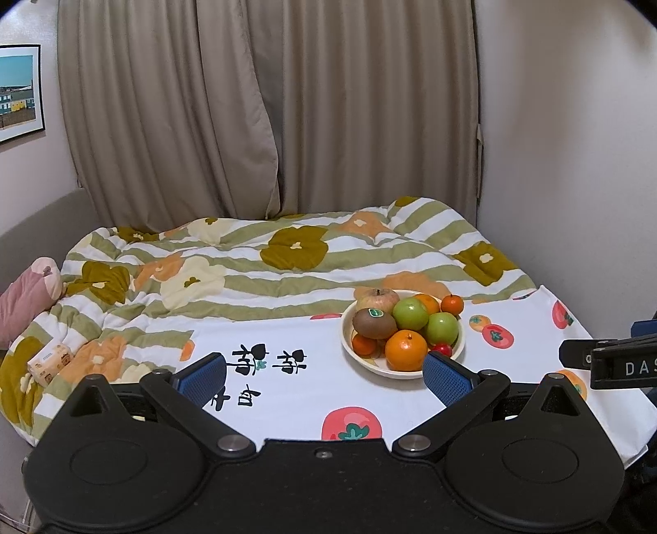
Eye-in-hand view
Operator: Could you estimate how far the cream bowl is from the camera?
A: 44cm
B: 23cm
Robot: A
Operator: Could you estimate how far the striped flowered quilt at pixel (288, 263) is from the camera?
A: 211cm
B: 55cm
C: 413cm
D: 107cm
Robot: D
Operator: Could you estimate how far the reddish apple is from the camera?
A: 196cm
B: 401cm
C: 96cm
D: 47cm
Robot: D
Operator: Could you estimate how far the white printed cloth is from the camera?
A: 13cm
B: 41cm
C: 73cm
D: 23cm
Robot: B
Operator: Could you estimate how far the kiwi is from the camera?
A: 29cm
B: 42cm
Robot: B
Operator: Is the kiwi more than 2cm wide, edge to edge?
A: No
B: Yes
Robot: B
